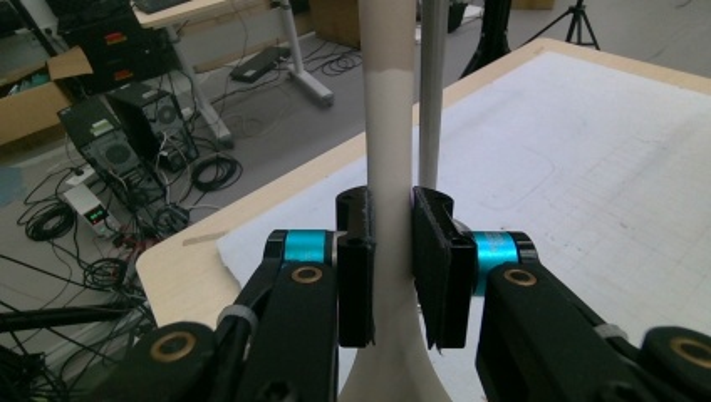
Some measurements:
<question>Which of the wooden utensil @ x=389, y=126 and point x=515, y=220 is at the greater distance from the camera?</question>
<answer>Point x=515, y=220</answer>
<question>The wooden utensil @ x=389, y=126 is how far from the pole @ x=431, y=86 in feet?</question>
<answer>Approximately 0.7 feet</answer>
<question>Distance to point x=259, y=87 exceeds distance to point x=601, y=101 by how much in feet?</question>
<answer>Approximately 5.0 feet</answer>
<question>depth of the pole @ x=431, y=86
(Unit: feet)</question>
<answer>Approximately 0.9 feet</answer>
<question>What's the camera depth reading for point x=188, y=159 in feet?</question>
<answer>Approximately 5.5 feet</answer>
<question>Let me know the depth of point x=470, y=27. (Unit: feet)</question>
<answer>Approximately 8.1 feet</answer>
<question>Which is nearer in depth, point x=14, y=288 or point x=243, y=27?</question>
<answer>Point x=14, y=288</answer>
